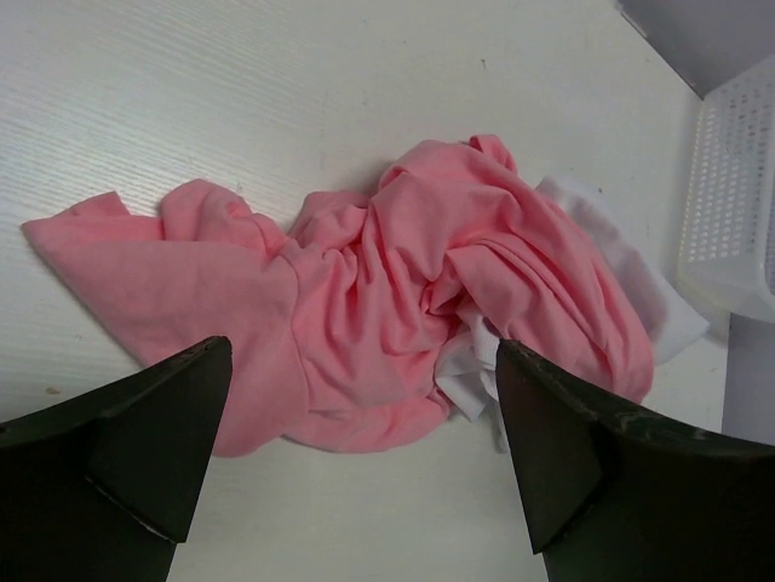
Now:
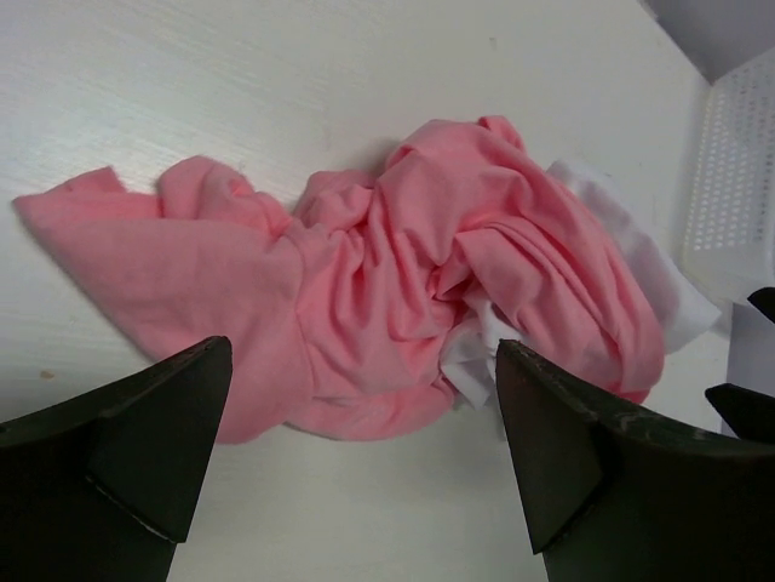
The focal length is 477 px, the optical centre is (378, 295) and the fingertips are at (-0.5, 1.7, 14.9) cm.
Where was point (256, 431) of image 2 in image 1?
[255, 444]
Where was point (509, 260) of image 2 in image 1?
[499, 275]
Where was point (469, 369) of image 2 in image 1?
[463, 381]
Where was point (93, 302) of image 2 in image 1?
[97, 321]
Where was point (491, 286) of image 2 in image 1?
[482, 301]
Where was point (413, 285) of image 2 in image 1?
[406, 301]
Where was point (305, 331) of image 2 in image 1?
[301, 347]
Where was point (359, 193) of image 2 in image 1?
[352, 213]
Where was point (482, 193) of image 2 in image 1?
[472, 211]
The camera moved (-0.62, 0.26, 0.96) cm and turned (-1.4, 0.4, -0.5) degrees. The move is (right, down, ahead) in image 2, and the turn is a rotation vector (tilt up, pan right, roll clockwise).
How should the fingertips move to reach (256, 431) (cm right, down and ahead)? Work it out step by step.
Match in image 1: (255, 444)
Lens distortion: small
Corrected for the turn = (255, 444) rotated by (1.4, -0.4, 0.5) degrees = (251, 430)
Disparity in x = 251 − 256 = -5 px, too small to triangulate
Estimated depth ≈ 26.1 cm
Right of the camera = (x − centre x) × depth / focal length = (256 − 378) × 26.1 / 477 = -6.7 cm
Down from the camera = (y − centre y) × depth / focal length = (431 − 295) × 26.1 / 477 = 7.4 cm
Offset = (right, down, depth) − fingertips = (-6.7, 7.4, 26.1) − (-0.5, 1.7, 14.9) = (-6.2, 5.7, 11.2) cm
If I closed now, would that point be between the fingertips? no
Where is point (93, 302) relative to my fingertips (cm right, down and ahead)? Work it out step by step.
Match in image 1: (97, 321)
Lens distortion: small
Corrected for the turn = (97, 321) rotated by (1.4, -0.4, 0.5) degrees = (93, 307)
Disparity in y = 307 − 302 = 5 px, too small to triangulate
Estimated depth ≈ 24.5 cm
Right of the camera ≈ -14.8 cm
Down from the camera ≈ 0.4 cm
Offset = (right, down, depth) − fingertips = (-14.8, 0.4, 24.5) − (-0.5, 1.7, 14.9) = (-14.3, -1.3, 9.6) cm
If I closed now, would that point be between the fingertips? no
